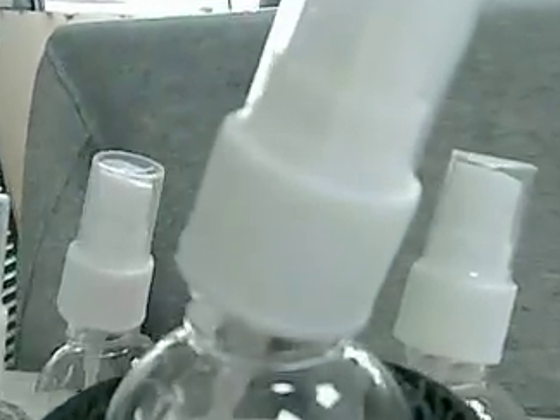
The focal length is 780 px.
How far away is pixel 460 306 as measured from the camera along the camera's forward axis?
6.60 inches

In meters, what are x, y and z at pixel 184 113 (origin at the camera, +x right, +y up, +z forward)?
(-0.052, 0.052, 0.429)

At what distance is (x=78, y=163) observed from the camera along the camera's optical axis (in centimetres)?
46.3

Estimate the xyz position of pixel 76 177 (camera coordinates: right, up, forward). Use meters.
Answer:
(-0.121, 0.019, 0.465)

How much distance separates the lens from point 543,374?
1.295 feet

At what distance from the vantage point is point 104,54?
44.5 cm

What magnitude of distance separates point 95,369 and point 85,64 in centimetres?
27.6

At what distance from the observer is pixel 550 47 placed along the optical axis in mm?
371

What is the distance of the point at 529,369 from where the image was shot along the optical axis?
39.5 centimetres

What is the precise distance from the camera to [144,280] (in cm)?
21.2

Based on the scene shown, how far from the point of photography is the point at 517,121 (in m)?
0.378

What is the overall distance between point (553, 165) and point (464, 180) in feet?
0.755

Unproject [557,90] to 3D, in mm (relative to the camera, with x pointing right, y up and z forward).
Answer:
(129, 55, 372)

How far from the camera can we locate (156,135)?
0.439m
